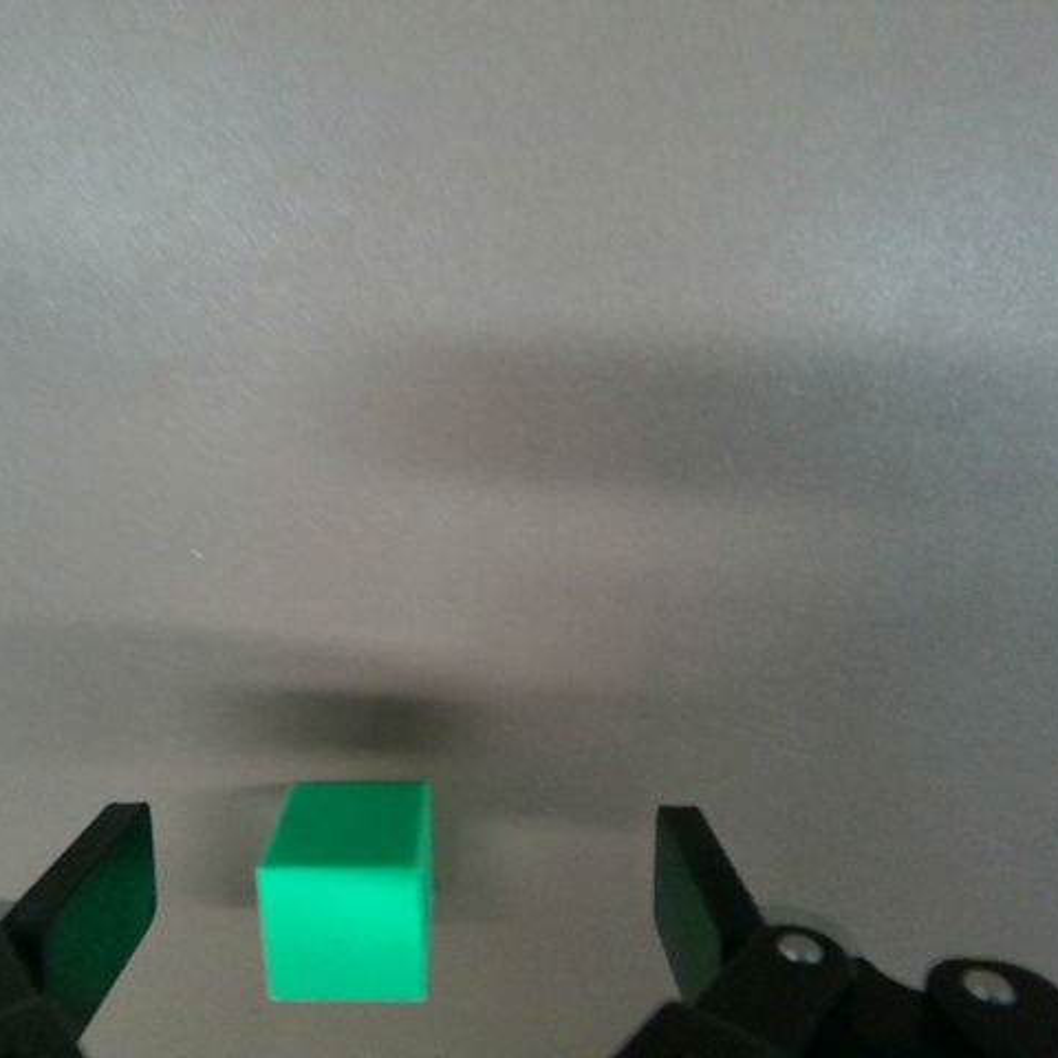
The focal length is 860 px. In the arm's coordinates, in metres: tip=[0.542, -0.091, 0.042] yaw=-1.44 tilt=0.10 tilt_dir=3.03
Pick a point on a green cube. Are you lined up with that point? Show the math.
Green cube: at (344, 895)
Where the gripper would land: (421, 752)
Error right in the image ≈ -0.014 m
Error up in the image ≈ -0.015 m
Image right, in the arm's axes = (cos(yaw), sin(yaw)) = (cos(-1.44), sin(-1.44)) = (0.130, -0.991)
Image up, in the arm's axes = (-sin(yaw), cos(yaw)) = (0.991, 0.130)
Move = error right * image right + error up * image up = -0.014 * (0.130, -0.991) + (-0.015) * (0.991, 0.130) = (-0.017, 0.012) m
Goal = tip + move = (0.542, -0.091) + (-0.017, 0.012) = (0.525, -0.079) m
Length of the move = sqrt((-0.017)^2 + 0.012^2) = 0.021 m
Lined up (within 0.02 m)? 0.021 >= 0.02, so no
